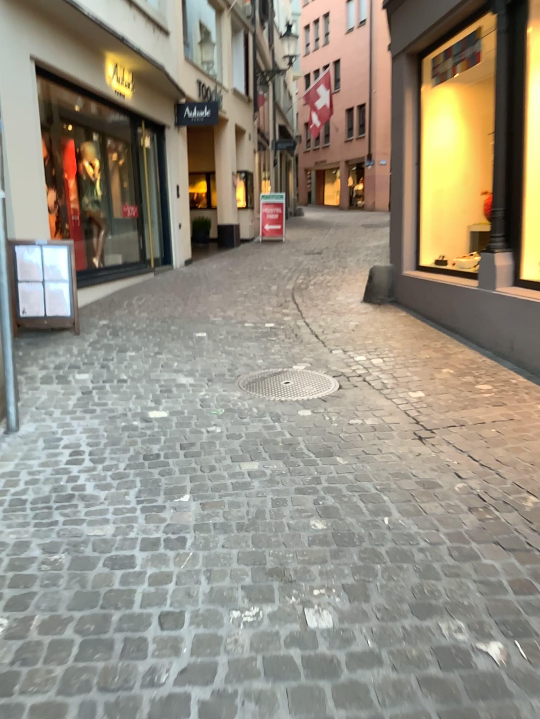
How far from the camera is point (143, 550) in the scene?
2.15 m

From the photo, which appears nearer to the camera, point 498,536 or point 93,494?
point 498,536

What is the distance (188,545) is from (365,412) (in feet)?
5.53

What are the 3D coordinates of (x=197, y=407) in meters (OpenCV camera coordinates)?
(-0.43, 0.33, 3.62)

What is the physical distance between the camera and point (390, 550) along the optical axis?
7.13 ft

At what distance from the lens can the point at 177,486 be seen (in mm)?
2645

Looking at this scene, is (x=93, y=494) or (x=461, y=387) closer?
(x=93, y=494)

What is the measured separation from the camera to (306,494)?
2590mm

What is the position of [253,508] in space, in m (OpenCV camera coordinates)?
(-0.06, 0.64, 2.46)

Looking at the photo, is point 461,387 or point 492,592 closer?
point 492,592

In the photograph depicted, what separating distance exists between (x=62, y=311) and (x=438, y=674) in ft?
13.0

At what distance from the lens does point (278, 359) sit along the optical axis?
15.4ft

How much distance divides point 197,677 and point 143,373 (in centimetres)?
283

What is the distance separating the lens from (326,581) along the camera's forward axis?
1994 mm

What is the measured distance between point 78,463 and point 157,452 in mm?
374

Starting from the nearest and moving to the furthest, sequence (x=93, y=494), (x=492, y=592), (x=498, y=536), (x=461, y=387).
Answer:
(x=492, y=592)
(x=498, y=536)
(x=93, y=494)
(x=461, y=387)

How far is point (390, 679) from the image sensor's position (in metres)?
1.59

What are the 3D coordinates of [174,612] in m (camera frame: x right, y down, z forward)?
(-0.29, 0.79, 1.83)

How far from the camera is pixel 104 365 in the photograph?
4402 mm

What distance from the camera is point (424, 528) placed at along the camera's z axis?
2330mm

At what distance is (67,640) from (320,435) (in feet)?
5.88

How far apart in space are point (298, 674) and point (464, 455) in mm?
1707

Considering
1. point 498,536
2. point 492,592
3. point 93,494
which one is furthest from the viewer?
point 93,494
